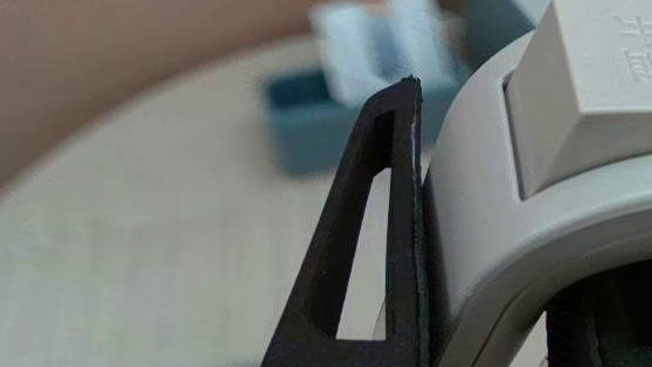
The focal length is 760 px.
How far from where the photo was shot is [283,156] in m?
0.449

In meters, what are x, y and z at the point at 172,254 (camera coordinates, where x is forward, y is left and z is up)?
(0.438, 0.083, -0.039)

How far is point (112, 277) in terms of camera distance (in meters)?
0.431

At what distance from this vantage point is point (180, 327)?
16.17 inches

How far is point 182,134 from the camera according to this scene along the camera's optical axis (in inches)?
19.38

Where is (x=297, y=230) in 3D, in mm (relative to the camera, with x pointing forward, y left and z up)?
(445, 15, -27)

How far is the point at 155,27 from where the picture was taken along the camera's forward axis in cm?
51.2

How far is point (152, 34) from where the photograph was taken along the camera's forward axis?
51.6 centimetres

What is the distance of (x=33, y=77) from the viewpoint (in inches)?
20.67

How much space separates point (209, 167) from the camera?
1.561ft

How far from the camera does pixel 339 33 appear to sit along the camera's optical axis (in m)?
0.464

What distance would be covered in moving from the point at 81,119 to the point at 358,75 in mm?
219

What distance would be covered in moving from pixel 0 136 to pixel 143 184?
0.153 meters

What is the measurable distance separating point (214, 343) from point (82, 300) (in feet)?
0.249

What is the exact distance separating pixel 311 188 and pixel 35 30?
0.201 m

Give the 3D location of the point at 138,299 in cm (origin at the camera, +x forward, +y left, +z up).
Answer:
(42.3, 9.8, -6.1)
